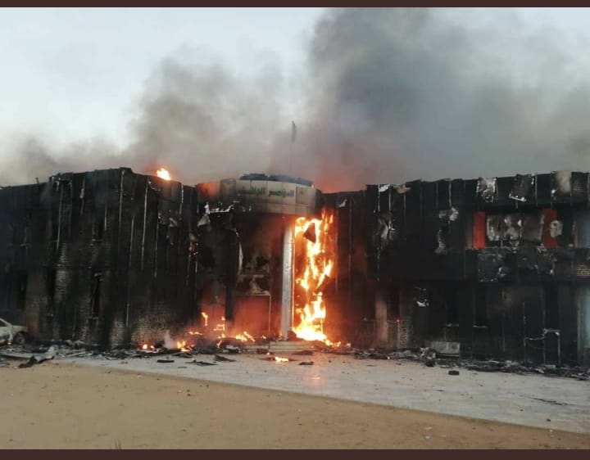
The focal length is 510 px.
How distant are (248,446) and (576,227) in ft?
55.6

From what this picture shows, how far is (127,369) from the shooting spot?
1659cm

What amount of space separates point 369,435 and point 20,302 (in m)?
20.6

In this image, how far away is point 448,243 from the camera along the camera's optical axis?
21.6 meters

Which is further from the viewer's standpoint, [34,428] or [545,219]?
[545,219]

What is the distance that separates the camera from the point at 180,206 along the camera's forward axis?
77.6ft

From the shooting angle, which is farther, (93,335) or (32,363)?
(93,335)

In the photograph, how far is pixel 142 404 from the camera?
1138 cm

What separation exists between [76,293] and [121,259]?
2482 mm

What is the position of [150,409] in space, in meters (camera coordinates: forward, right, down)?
(10.87, -3.06, 3.81)

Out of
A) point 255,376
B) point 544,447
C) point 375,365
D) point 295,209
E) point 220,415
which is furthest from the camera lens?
point 295,209

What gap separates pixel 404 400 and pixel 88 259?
49.2 feet

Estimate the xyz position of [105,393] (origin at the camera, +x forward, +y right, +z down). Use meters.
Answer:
(12.67, -4.68, 4.03)

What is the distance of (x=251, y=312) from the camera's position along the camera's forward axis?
83.6 feet

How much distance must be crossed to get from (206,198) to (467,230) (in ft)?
38.9

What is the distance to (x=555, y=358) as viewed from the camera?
19453 millimetres

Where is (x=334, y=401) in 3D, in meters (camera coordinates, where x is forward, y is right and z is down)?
(11.98, 0.93, 4.01)

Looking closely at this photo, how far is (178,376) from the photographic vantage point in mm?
15258

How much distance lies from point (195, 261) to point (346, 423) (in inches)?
612

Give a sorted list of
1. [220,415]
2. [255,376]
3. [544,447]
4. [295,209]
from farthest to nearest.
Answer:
[295,209]
[255,376]
[220,415]
[544,447]

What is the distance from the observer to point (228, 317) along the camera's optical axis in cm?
2433

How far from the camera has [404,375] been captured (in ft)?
55.5
